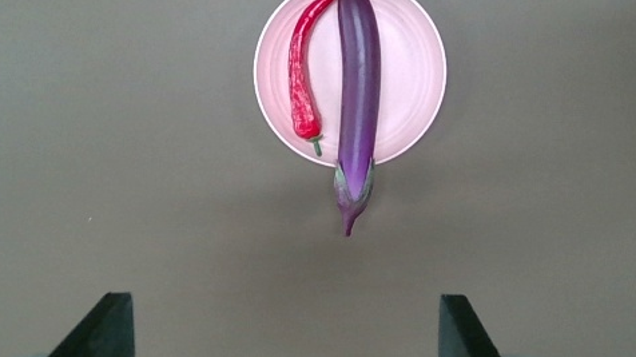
Question: Which way should I jog the tool to line it up with the purple eggplant at (358,84), left or right?
Answer: right

Question: lateral offset of the pink plate at (412,70) from the gripper fingers, in mm? A rough figure will do. Number only. Count left as positive.
Answer: -106

Question: Are the gripper and the red chili pepper at (298,67) aligned to within 46mm?
Answer: no

Question: How far ahead of your fingertips is the purple eggplant at (358,84), counting only the way the gripper faces, in mm? A rough figure will do. Number only.
Answer: 355

Question: how far till the fingertips are even with the pink plate at (412,70)
In mm, please. A rough figure will do. Number only.
Answer: 390

Question: What's the depth to the red chili pepper at (298,67), in mm? A rough figure will do. Number only.
Answer: 531

